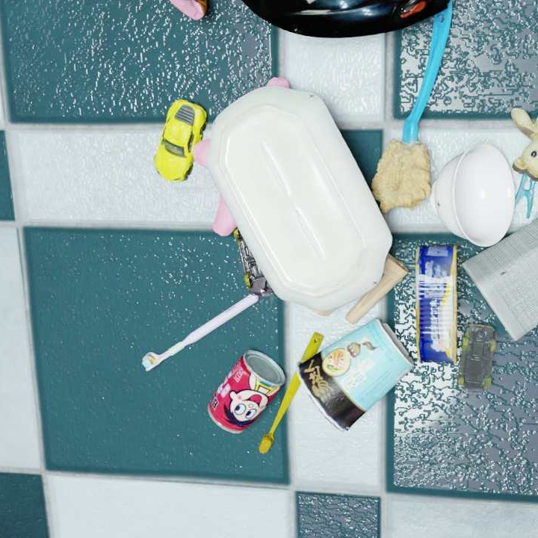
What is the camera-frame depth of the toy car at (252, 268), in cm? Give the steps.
Opposite edges: (233, 232), (269, 296)
Physical size parallel to the image plane ≈ 9.4 cm
Size in the image = √((269 - 233)² + (296 - 232)²) = 73 px
Focal length ≈ 690 px
Depth = focal length × physical size / size in the image = 690 × 9.4 / 73 = 88.8 cm
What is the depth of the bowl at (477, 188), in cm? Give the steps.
Opposite edges: (481, 143), (482, 247)
Physical size parallel to the image plane ≈ 12.2 cm
Size in the image = √((482 - 481)² + (247 - 143)²) = 104 px
Depth = focal length × physical size / size in the image = 690 × 12.2 / 104 = 80.9 cm
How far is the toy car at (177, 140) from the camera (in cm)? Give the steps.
Opposite edges: (191, 102), (169, 180)
Physical size parallel to the image plane ≈ 10.3 cm
Size in the image = √((191 - 169)² + (180 - 102)²) = 81 px
Depth = focal length × physical size / size in the image = 690 × 10.3 / 81 = 87.7 cm
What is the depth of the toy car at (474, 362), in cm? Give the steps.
Opposite edges: (480, 324), (473, 392)
Physical size parallel to the image plane ≈ 8.8 cm
Size in the image = √((480 - 473)² + (392 - 324)²) = 68 px
Depth = focal length × physical size / size in the image = 690 × 8.8 / 68 = 89.3 cm
